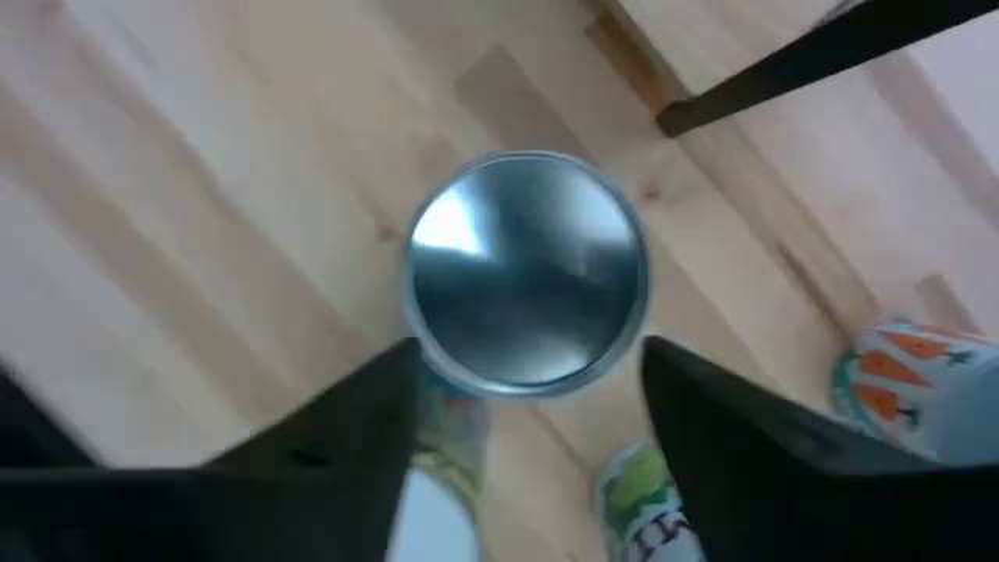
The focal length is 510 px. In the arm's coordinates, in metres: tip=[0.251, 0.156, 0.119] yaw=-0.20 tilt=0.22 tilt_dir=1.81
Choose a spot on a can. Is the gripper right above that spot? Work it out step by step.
Can: at (528, 292)
Where the gripper would land: (544, 322)
Gap right in the picture: about -0.005 m
Gap up in the picture: about 0.008 m
Picture right, in the arm's axes = (cos(yaw), sin(yaw)) = (cos(-0.20), sin(-0.20)) = (0.980, -0.199)
Picture up, in the arm's axes = (-sin(yaw), cos(yaw)) = (0.199, 0.980)
Move = gap right * picture right + gap up * picture up = -0.005 * (0.980, -0.199) + 0.008 * (0.199, 0.980) = (-0.003, 0.009) m
Goal = tip + move = (0.251, 0.156) + (-0.003, 0.009) = (0.248, 0.165) m
Distance to move = sqrt((-0.003)^2 + 0.009^2) = 0.009 m
Lined up (within 0.02 m)? 0.009 < 0.02, so yes
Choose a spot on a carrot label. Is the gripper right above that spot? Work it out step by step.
Carrot label: at (896, 383)
Where the gripper would land: (544, 322)
Gap right in the picture: about 0.136 m
Gap up in the picture: about -0.035 m
Picture right, in the arm's axes = (cos(yaw), sin(yaw)) = (cos(-0.20), sin(-0.20)) = (0.980, -0.199)
Picture up, in the arm's axes = (-sin(yaw), cos(yaw)) = (0.199, 0.980)
Move = gap right * picture right + gap up * picture up = 0.136 * (0.980, -0.199) + (-0.035) * (0.199, 0.980) = (0.126, -0.061) m
Goal = tip + move = (0.251, 0.156) + (0.126, -0.061) = (0.377, 0.095) m
Distance to move = sqrt(0.126^2 + (-0.061)^2) = 0.140 m
Lined up (within 0.02 m)? 0.140 >= 0.02, so no
